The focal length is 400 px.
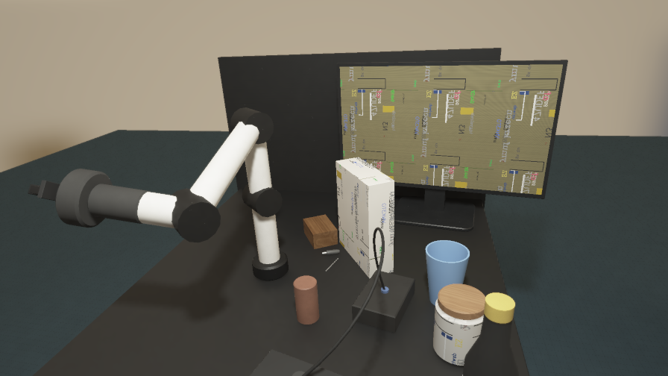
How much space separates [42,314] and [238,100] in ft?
5.802

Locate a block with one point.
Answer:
(320,231)

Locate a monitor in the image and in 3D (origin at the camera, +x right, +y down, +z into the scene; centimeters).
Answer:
(452, 130), at (30.4, -14.8, 102.9)

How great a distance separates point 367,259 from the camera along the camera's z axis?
2.813ft

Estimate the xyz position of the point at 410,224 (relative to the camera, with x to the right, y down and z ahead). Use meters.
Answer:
(0.206, 0.098, 1.081)

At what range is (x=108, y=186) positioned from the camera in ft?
1.927

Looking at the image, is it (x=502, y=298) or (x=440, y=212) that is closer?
(x=502, y=298)

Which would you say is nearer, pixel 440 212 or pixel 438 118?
pixel 438 118

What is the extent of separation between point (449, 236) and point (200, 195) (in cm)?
66.2

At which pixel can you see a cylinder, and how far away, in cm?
(306, 300), 72.4 cm

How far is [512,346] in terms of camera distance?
0.674 m

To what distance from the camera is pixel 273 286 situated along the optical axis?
2.818 ft

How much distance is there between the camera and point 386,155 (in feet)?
3.663

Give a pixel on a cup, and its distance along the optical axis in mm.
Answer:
(443, 269), 726 mm

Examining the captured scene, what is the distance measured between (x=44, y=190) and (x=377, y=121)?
771 mm

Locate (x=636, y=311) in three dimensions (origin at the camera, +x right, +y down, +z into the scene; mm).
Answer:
(1452, 593, 1923)

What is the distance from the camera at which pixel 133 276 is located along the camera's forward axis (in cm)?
239.8

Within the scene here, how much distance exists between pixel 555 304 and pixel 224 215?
1.714 m

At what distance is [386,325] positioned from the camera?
71.6 cm

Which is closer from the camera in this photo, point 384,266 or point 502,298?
point 502,298

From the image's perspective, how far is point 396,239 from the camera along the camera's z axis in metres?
1.020
